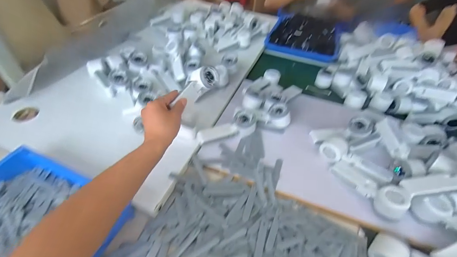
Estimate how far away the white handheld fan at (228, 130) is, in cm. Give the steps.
Edge pixels: (200, 144), (254, 114)
True span ~ 17.3 cm
Span in pixels = sqrt((254 - 200)**2 + (144 - 114)**2) = 62 px
Focal length ~ 230 px
Depth = focal length * true span / span in pixels = 230 * 17.3 / 62 = 64.2 cm
